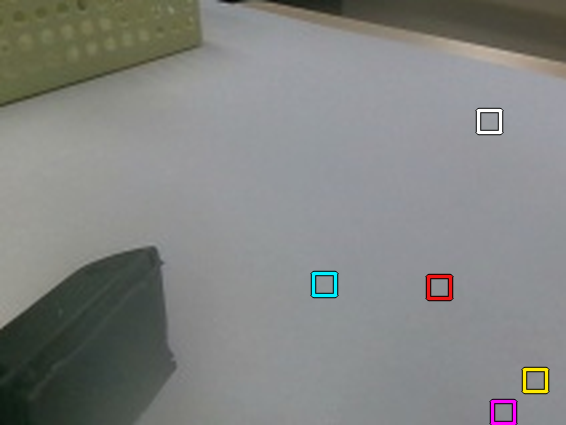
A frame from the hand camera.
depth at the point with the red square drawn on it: 9.1 inches
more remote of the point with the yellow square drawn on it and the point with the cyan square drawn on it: the point with the cyan square drawn on it
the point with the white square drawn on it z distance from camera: 14.2 inches
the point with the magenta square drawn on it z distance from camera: 7.0 inches
